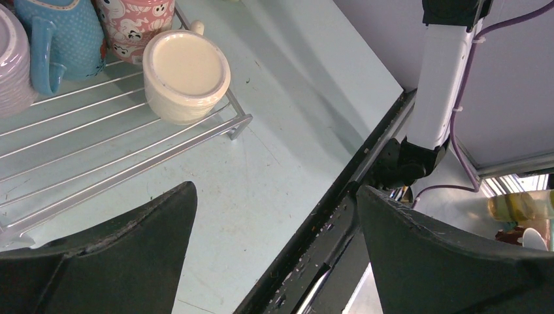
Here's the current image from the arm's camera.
what's the side-to-side gap from the fingers to the speckled pink mug at column 135, row 19
No need to be exact.
160 millimeters to the left
Tell me whether the blue mug at column 60, row 21 is left or right of the end effector.
left
how far forward must the claw go to be level with the speckled pink mug at column 135, row 19
No need to be exact.
243 millimeters
Where's the cream mug at column 185, row 65 relative to the claw, left or right?
left
How far ahead along the tool axis is the blue mug at column 60, row 21 from the TCP? No need to be exact.
199 millimeters
if the hand moves 400 millimeters straight ahead, does it still fall short of the cream mug at column 185, row 65
no
